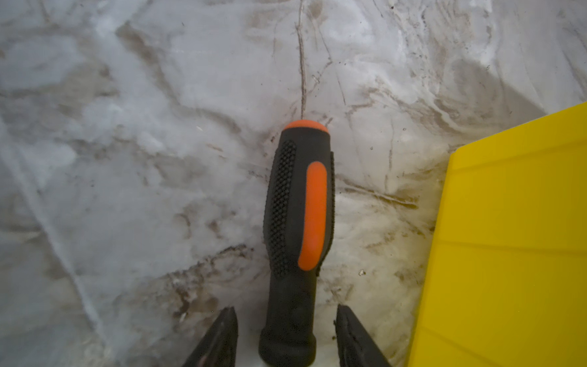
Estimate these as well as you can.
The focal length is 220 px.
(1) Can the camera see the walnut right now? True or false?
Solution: false
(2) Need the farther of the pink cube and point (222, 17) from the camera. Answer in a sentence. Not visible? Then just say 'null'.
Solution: null
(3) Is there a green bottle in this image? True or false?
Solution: false
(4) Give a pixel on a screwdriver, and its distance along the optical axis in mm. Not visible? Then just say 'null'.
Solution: (297, 227), 85 millimeters
